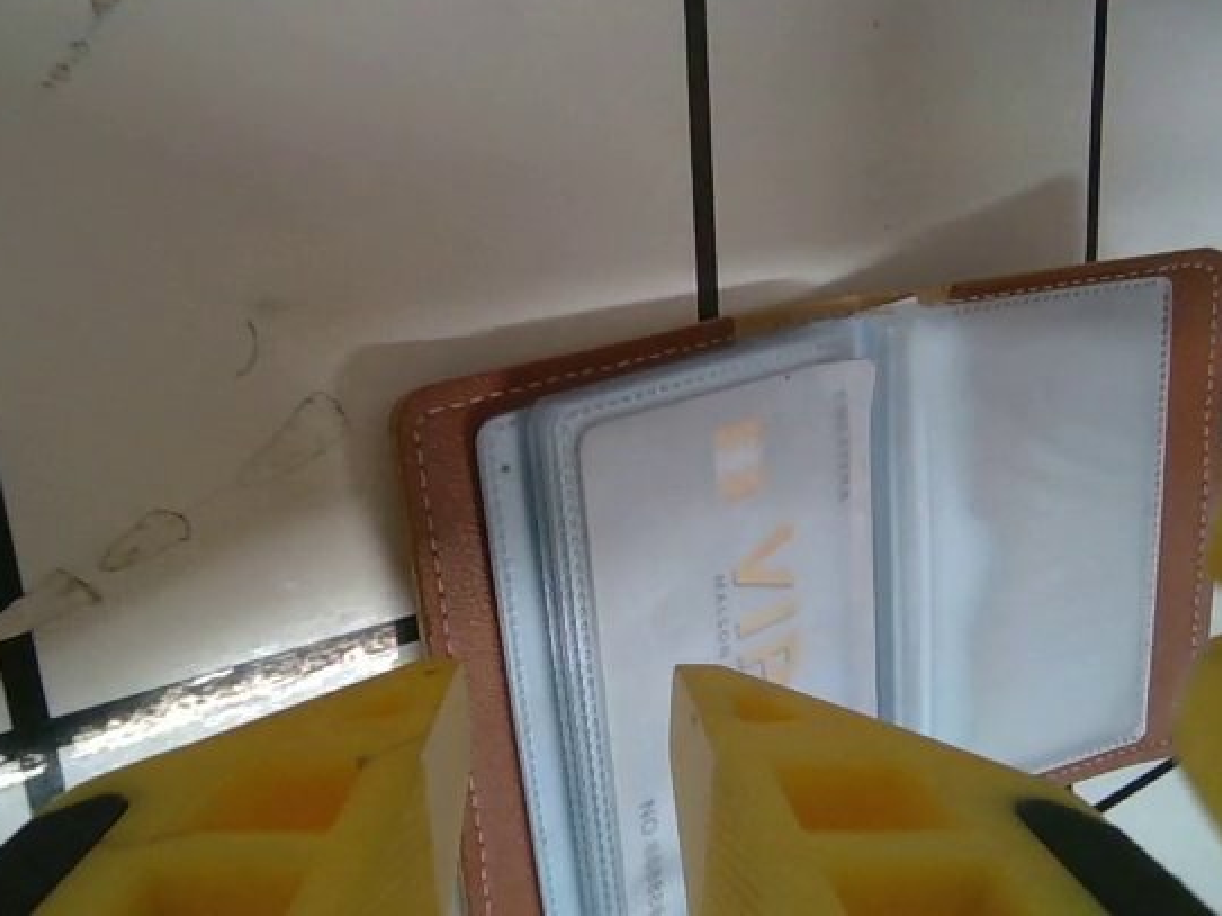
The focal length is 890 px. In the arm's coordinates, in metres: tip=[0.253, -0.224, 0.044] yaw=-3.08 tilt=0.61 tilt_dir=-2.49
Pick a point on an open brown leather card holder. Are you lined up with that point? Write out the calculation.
Open brown leather card holder: at (1173, 512)
Spot straight below the gripper: (462, 614)
Offset right in the picture ~ 0.143 m
Offset up in the picture ~ -0.003 m
Picture right, in the arm's axes = (cos(yaw), sin(yaw)) = (cos(-3.08), sin(-3.08)) = (-0.998, -0.062)
Picture up, in the arm's axes = (-sin(yaw), cos(yaw)) = (0.062, -0.998)
Move = offset right * picture right + offset up * picture up = 0.143 * (-0.998, -0.062) + (-0.003) * (0.062, -0.998) = (-0.143, -0.006) m
Target = tip + move = (0.253, -0.224) + (-0.143, -0.006) = (0.110, -0.230) m
Distance to move = sqrt((-0.143)**2 + (-0.006)**2) = 0.143 m
Lined up (within 0.02 m)? 0.143 >= 0.02, so no
